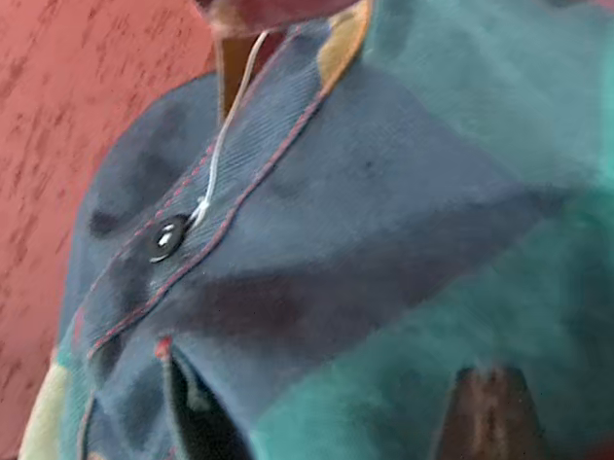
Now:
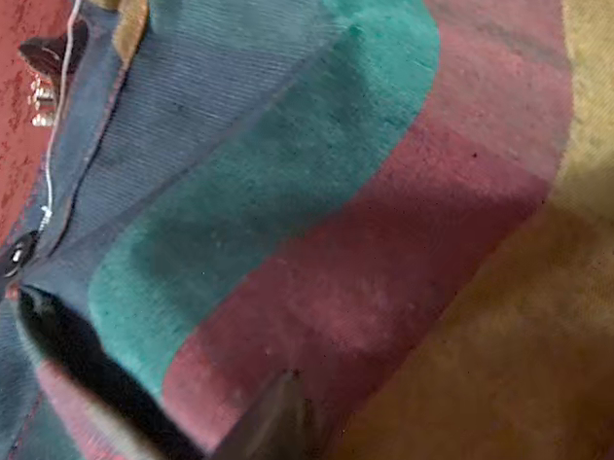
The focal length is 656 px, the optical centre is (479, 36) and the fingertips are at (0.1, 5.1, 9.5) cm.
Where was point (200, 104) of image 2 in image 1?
[392, 172]
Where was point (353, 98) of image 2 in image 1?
[598, 305]
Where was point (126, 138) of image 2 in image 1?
[303, 171]
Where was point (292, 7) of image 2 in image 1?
[547, 129]
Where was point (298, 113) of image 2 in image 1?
[523, 298]
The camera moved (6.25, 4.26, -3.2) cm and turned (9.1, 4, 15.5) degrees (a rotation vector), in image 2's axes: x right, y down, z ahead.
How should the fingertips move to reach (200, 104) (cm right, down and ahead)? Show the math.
In image 1: (392, 172)
Lens distortion: small
With the camera's turn undone = (392, 172) rotated by (-9.1, -4, -15.5) degrees = (397, 312)
Shift in y = 312 - 104 = 208 px
Pixels from centre = 312 - 36 = 276 px
Depth = (focal length · move down - pixels from centre · move ahead) / shift = (656 · 4.26 - 276 · (-3.2)) / 208 = (2794.56 - (-883.2)) / 208 = 3677.76 / 208 = 17.7 cm
Right of the camera = (x - centre x) · depth / focal length = (200 - 479) · 17.7 / 656 = -7.5 cm
Down from the camera = (y - centre y) · depth / focal length = (104 - 36) · 17.7 / 656 = 1.8 cm
Offset = (right, down, depth) - fingertips = (-7.5, 1.8, 17.7) - (0.1, 5.1, 9.5) = (-7.6, -3.3, 8.2) cm
Would closing now pinch that exact spot? no
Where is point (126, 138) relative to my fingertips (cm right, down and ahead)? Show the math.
In image 1: (303, 171)
Lens distortion: small
With the camera's turn undone = (303, 171) rotated by (-9.1, -4, -15.5) degrees = (303, 340)
Shift in y = 340 - 138 = 202 px
Pixels from centre = 340 - 36 = 304 px
Depth = (focal length · move down - pixels from centre · move ahead) / shift = (656 · 4.26 - 304 · (-3.2)) / 202 = (2794.56 - (-972.8)) / 202 = 3767.36 / 202 = 18.7 cm
Right of the camera ≈ -10.1 cm
Down from the camera ≈ 2.7 cm
Offset = (right, down, depth) - fingertips = (-10.1, 2.7, 18.7) - (0.1, 5.1, 9.5) = (-10.2, -2.4, 9.2) cm
Would closing now pinch that exact spot? no
